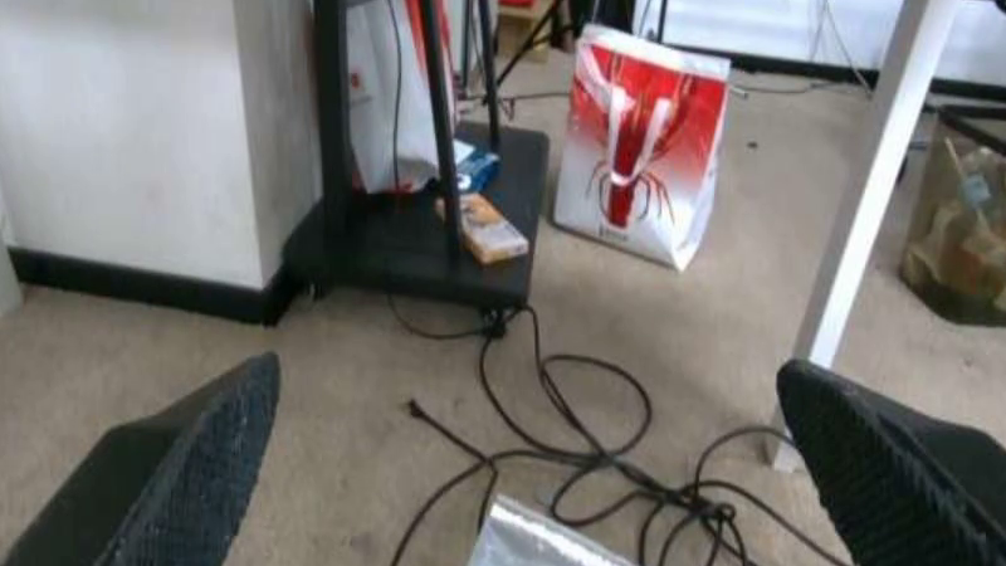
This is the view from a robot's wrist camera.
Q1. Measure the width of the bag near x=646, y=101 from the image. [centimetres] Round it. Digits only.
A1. 30

